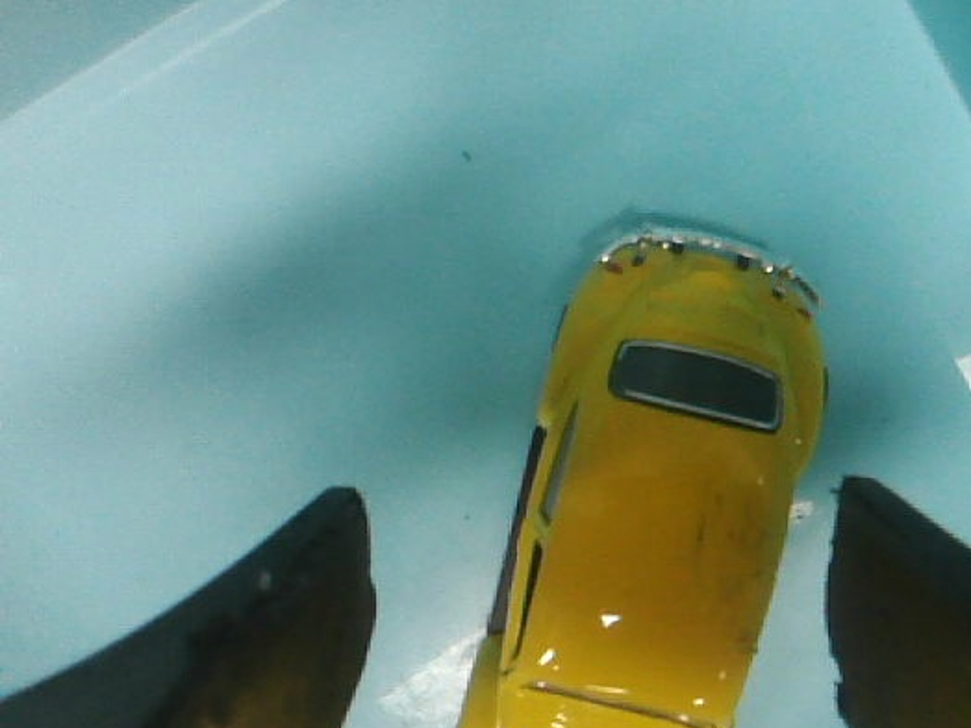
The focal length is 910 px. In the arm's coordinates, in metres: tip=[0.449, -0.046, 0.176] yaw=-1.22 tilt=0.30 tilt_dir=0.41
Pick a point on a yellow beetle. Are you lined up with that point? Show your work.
Yellow beetle: pixel (686, 389)
Spot straight below the gripper: (591, 562)
Error right in the picture ≈ 0.013 m
Error up in the picture ≈ 0.025 m
Picture right, in the arm's axes = (cos(yaw), sin(yaw)) = (cos(-1.22), sin(-1.22)) = (0.344, -0.939)
Picture up, in the arm's axes = (-sin(yaw), cos(yaw)) = (0.939, 0.344)
Move = error right × picture right + error up × picture up = 0.013 × (0.344, -0.939) + 0.025 × (0.939, 0.344) = (0.028, -0.004) m
New position = tip + move = (0.449, -0.046) + (0.028, -0.004) = (0.477, -0.050) m
Distance to move = √(0.028² + (-0.004)²) = 0.028 m
Lined up (within 0.02 m)? 0.028 ≥ 0.02, so no
